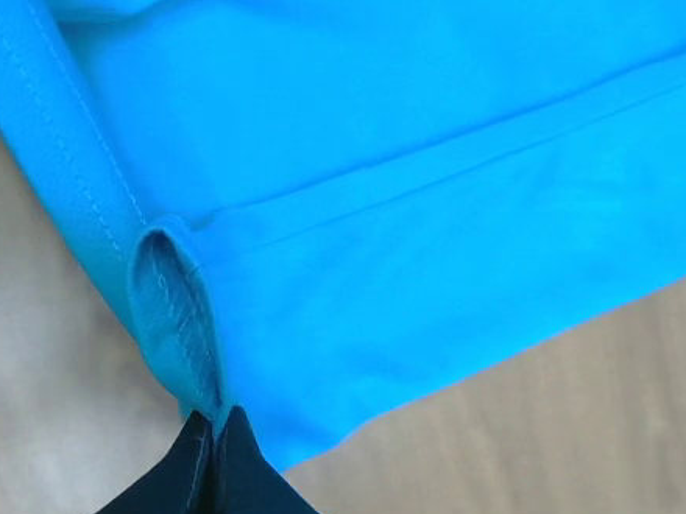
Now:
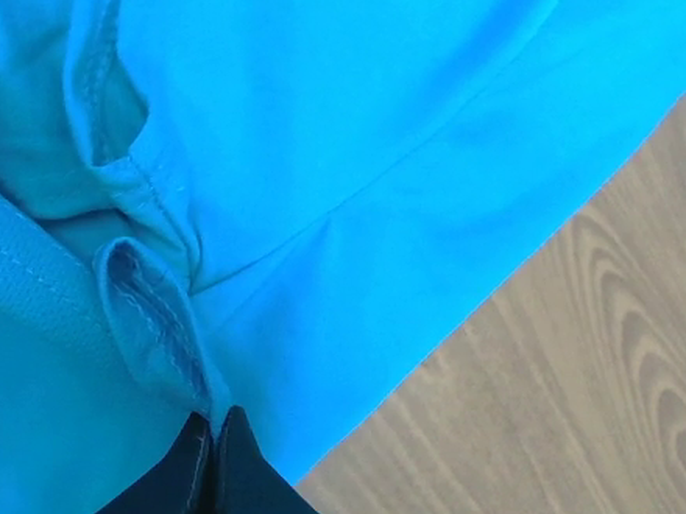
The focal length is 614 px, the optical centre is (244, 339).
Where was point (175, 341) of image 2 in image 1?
moved
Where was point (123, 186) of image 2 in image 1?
out of view
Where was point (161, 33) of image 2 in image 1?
out of view
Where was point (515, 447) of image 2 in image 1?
out of view
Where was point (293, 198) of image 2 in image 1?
out of view
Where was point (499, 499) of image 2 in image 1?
out of view
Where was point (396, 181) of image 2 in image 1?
out of view
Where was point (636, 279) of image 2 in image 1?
out of view
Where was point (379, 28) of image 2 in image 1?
out of view
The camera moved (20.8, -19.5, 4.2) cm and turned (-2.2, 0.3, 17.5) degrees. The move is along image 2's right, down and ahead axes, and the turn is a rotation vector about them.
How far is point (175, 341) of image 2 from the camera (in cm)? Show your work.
Same point in image 1: it moved, so can't triangulate
Depth by eye ≈ 15.3 cm
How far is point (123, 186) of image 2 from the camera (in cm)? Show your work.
Same point in image 1: out of view, so can't triangulate
Depth by eye ≈ 15.2 cm
